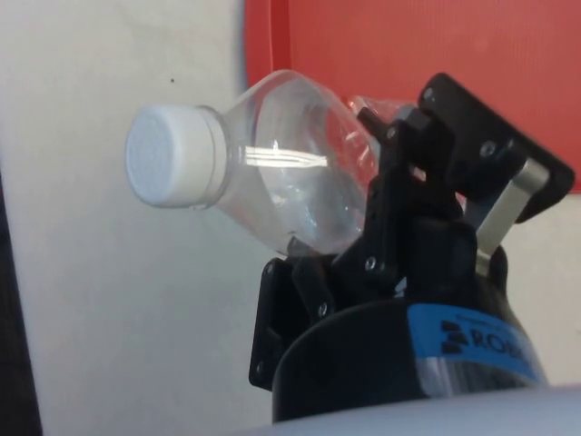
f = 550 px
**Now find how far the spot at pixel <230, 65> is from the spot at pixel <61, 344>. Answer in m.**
Estimated: 0.315 m.

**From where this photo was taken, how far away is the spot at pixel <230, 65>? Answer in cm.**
Estimated at 48.2 cm.

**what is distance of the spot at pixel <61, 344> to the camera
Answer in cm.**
54.6 cm from the camera.

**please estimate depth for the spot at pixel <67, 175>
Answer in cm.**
Its depth is about 50.9 cm.

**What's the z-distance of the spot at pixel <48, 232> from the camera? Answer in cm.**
Looks like 52.2 cm.

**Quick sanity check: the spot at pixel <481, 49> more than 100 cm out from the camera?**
No.

